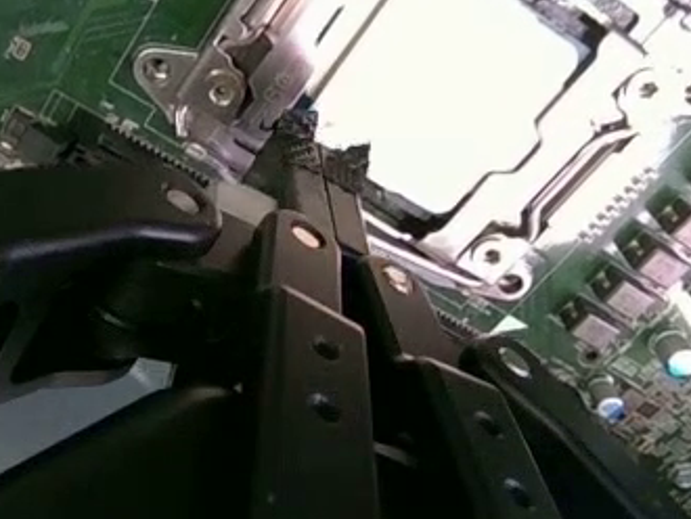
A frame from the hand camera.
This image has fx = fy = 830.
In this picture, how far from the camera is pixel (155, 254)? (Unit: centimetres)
10.4

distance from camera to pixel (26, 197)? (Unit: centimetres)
9.4

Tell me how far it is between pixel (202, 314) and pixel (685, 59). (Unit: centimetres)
11.6

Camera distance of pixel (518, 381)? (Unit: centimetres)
11.8

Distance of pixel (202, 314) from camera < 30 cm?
Yes

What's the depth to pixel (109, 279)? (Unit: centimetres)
10.3

